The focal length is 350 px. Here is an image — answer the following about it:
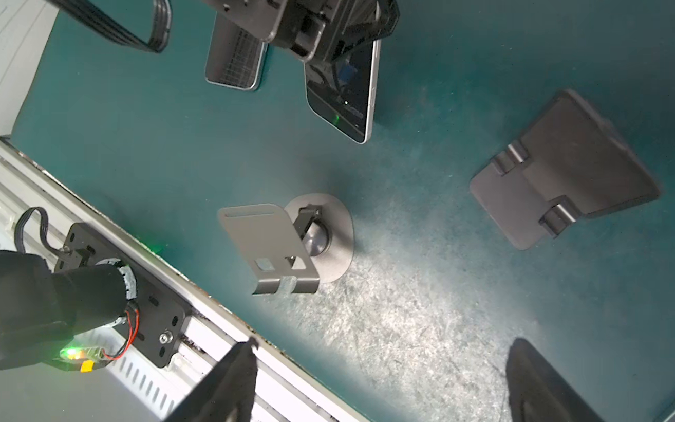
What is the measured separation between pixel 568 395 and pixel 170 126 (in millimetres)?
450

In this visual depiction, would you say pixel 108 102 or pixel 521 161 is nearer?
pixel 521 161

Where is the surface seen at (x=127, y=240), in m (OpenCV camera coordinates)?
(-0.244, 0.028, 0.453)

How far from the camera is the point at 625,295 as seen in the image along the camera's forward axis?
0.253 meters

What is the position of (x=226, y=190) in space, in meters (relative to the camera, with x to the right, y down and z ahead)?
(-0.118, -0.024, 0.398)

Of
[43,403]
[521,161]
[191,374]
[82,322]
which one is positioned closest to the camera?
[521,161]

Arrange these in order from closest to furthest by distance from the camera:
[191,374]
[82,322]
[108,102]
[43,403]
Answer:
[82,322]
[191,374]
[108,102]
[43,403]

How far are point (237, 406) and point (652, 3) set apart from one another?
1.204 feet

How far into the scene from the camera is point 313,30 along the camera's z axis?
149mm

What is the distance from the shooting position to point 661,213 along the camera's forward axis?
0.240 metres

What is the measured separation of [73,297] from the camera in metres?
0.378

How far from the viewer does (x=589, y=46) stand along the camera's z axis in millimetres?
251

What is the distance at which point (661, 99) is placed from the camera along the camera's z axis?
234 millimetres

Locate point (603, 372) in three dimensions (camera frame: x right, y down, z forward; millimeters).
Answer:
(207, 117, 263)

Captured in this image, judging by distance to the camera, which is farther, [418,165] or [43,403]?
[43,403]

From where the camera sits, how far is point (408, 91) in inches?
12.34

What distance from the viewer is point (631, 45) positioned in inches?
9.42

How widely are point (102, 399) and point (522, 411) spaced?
51.6 centimetres

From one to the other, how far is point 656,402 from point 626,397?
0.019 metres

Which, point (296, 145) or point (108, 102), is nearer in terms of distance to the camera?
point (296, 145)

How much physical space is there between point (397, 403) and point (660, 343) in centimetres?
21.5

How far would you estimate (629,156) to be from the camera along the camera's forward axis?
15.1 centimetres

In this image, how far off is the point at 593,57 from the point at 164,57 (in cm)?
46.0
